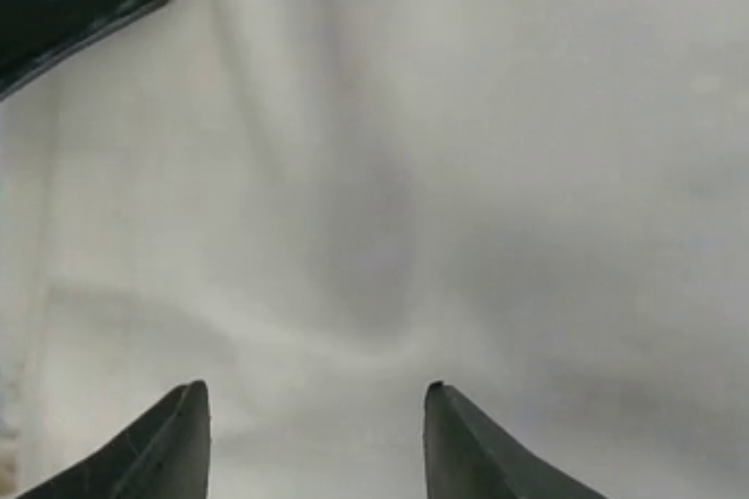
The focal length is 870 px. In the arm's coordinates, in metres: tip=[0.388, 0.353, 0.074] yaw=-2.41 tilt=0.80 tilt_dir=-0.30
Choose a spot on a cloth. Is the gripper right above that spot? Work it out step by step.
Cloth: at (563, 88)
Spot straight below the gripper: (434, 330)
Offset right in the picture ≈ 0.028 m
Offset up in the picture ≈ 0.055 m
Picture right, in the arm's axes = (cos(yaw), sin(yaw)) = (cos(-2.41), sin(-2.41)) = (-0.744, -0.668)
Picture up, in the arm's axes = (-sin(yaw), cos(yaw)) = (0.668, -0.744)
Move = offset right × picture right + offset up × picture up = 0.028 × (-0.744, -0.668) + 0.055 × (0.668, -0.744) = (0.016, -0.060) m
New position = tip + move = (0.388, 0.353) + (0.016, -0.060) = (0.404, 0.293) m
Length of the move = √(0.016² + (-0.060)²) = 0.062 m
Lined up (within 0.02 m)? 0.062 ≥ 0.02, so no
